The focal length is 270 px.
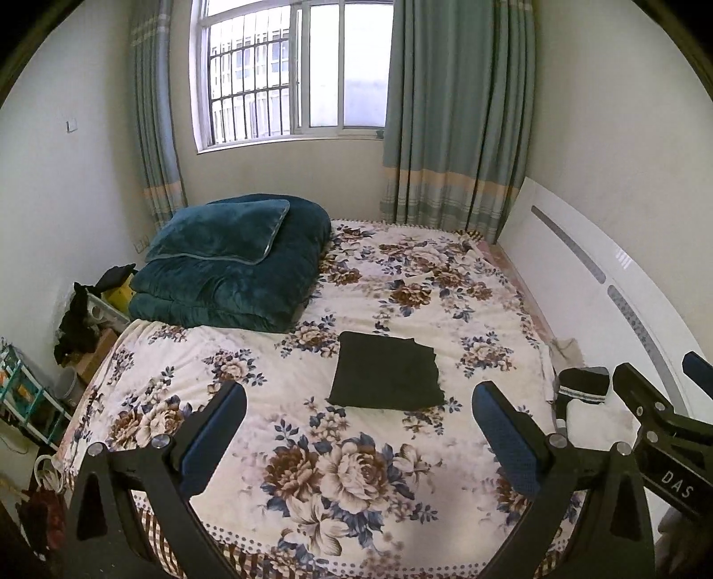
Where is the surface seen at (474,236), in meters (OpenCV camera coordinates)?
(0.712, -0.400, 1.528)

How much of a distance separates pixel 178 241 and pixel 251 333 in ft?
1.856

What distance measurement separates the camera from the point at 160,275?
906 millimetres

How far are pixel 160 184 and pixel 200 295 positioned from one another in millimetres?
1460

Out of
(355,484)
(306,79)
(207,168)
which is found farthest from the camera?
(207,168)

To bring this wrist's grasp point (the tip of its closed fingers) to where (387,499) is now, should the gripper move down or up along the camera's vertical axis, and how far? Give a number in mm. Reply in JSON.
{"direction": "down", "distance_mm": 426}

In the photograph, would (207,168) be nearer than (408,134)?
No

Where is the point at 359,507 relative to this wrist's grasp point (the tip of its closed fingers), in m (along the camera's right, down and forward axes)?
(0.003, 0.437, 0.368)

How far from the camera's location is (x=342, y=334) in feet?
2.981

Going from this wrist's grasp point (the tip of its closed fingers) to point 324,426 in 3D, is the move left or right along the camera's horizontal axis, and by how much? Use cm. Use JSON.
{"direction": "left", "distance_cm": 9.0}

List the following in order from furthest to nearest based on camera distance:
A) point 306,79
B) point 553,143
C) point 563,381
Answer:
point 306,79, point 553,143, point 563,381

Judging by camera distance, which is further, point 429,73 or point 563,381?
point 429,73

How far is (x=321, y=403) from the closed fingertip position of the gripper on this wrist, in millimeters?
649

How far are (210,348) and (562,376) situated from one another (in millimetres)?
1176

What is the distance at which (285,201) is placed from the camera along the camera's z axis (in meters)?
1.153

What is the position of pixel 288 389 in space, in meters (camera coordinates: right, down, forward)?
(-0.201, 0.252, 0.748)

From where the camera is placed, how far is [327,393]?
0.745 meters

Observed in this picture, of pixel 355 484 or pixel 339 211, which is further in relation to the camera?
pixel 339 211

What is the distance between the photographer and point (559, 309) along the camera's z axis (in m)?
0.944

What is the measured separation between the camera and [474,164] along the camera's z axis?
1411mm

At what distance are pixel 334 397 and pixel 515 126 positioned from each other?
175.1cm

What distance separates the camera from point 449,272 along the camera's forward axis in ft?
3.952

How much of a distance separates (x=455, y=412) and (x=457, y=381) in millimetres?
110

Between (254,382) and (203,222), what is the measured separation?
2.450 feet

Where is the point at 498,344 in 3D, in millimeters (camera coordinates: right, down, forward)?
(504, 152, 880)

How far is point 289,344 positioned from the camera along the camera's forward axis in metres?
0.878

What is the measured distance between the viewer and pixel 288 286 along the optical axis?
92.1 cm
